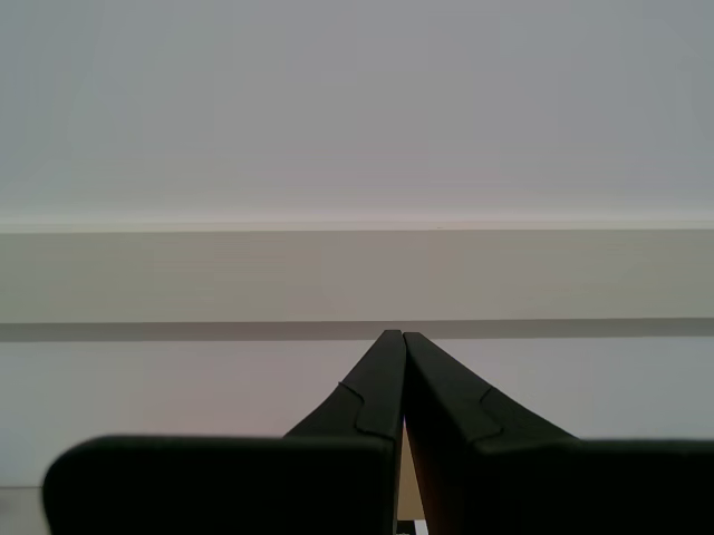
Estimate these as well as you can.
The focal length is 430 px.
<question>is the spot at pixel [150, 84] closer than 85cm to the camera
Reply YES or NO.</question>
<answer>YES</answer>
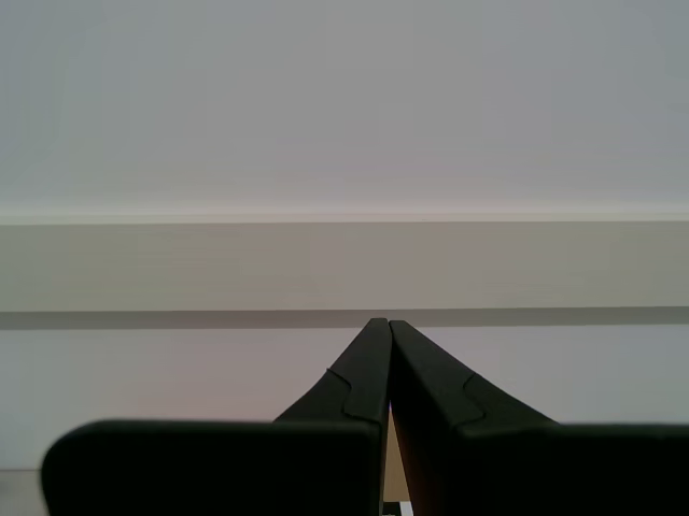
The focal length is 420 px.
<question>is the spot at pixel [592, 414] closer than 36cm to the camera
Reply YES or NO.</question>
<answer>NO</answer>
